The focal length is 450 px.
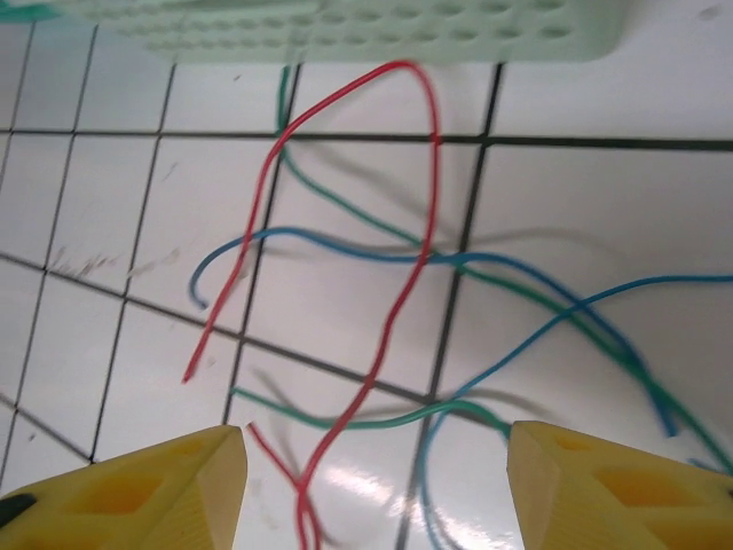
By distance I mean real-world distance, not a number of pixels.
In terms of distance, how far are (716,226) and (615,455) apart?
0.096 metres

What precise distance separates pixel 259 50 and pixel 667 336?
0.202 metres

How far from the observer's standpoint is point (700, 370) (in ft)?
0.425

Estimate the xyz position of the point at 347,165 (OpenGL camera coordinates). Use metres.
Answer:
(-0.008, 0.050, -0.199)

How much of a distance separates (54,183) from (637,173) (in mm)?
365

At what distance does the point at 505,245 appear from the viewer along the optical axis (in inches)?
6.34

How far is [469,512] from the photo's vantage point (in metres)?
0.157

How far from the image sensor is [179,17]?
18.9 centimetres

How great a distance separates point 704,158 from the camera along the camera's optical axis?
0.134 metres

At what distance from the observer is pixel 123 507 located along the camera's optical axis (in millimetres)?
71

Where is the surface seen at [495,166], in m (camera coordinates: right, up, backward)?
(0.047, 0.042, -0.166)

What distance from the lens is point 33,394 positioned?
1.015 ft

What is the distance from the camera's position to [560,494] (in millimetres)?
69

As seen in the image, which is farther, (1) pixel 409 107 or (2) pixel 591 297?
(1) pixel 409 107

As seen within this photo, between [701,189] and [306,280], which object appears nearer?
[701,189]

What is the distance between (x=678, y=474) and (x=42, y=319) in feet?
1.206

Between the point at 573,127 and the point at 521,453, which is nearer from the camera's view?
the point at 521,453
